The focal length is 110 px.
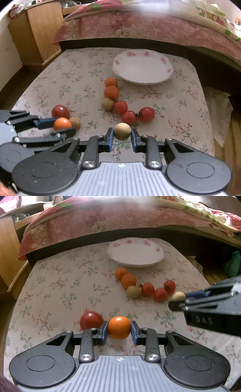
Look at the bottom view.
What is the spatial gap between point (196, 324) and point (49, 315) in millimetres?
266

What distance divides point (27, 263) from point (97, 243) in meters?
0.773

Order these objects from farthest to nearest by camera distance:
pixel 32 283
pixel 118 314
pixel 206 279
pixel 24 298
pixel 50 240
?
pixel 206 279 > pixel 50 240 > pixel 32 283 > pixel 24 298 > pixel 118 314

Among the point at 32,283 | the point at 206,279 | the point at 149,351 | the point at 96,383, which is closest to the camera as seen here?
the point at 96,383

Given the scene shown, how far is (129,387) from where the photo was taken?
0.039 meters

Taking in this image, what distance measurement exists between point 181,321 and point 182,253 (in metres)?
0.508

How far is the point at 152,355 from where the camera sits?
0.203ft

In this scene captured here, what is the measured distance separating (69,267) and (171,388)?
37.5cm

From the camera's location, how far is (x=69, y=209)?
31.1cm

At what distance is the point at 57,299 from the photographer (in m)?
0.245

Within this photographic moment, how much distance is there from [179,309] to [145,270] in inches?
7.22

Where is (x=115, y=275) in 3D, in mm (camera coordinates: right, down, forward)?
(-12, -45, 273)

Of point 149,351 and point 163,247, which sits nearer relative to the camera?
point 149,351

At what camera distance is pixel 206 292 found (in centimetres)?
13.2

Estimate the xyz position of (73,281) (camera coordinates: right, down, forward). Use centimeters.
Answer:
(-12.8, -3.4, 28.7)

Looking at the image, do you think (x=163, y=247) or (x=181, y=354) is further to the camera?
(x=163, y=247)

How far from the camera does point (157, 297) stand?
229 mm

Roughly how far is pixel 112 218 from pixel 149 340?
1.463 feet

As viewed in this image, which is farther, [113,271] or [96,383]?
[113,271]

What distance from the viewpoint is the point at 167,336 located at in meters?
0.089

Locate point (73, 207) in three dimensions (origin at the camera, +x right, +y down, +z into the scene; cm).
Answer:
(-17.8, -32.8, 30.5)

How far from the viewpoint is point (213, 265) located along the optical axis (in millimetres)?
776

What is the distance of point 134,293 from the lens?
23.4 centimetres
